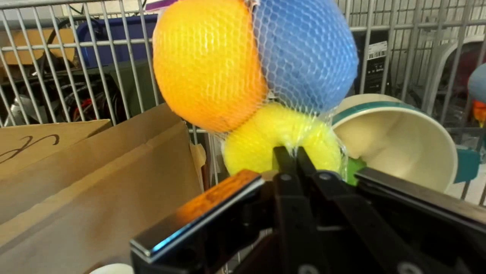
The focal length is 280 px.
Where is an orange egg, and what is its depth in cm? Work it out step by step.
Position in the image: (206, 63)
Edge pixels: (155, 76), (257, 53)
Size in pixels = √((257 − 155)² + (76 − 53)²) = 105 px
Physical size ≈ 6.2 cm
Depth = focal length × physical size / size in pixels = 280 × 6.2 / 105 = 16.5 cm
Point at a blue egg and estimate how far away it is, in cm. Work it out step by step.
Position in the image: (308, 52)
Edge pixels: (261, 62), (354, 42)
Size in pixels = √((354 − 261)² + (62 − 42)²) = 95 px
Physical size ≈ 5.3 cm
Depth = focal length × physical size / size in pixels = 280 × 5.3 / 95 = 15.6 cm
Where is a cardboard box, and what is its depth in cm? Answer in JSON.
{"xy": [119, 180], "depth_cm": 24.5}
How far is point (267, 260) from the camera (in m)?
0.08
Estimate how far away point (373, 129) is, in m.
0.26
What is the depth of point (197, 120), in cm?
16.8
